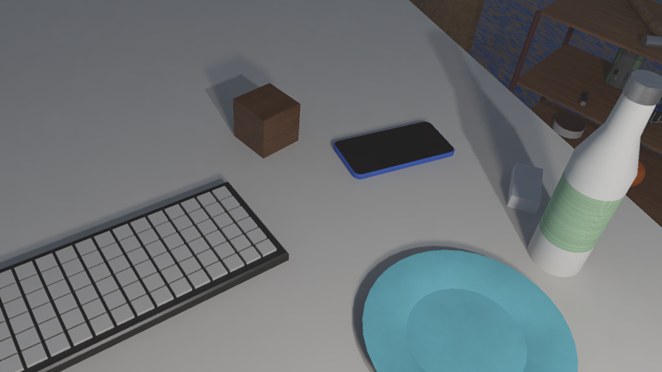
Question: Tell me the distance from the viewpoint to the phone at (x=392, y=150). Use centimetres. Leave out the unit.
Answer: 74.8

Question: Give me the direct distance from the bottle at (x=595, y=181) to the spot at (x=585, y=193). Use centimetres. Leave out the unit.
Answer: 1.8

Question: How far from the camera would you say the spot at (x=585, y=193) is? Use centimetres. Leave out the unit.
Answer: 54.9

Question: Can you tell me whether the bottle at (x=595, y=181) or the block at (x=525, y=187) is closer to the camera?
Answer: bottle

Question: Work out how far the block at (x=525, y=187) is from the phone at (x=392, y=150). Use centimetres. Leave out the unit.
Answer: 17.0

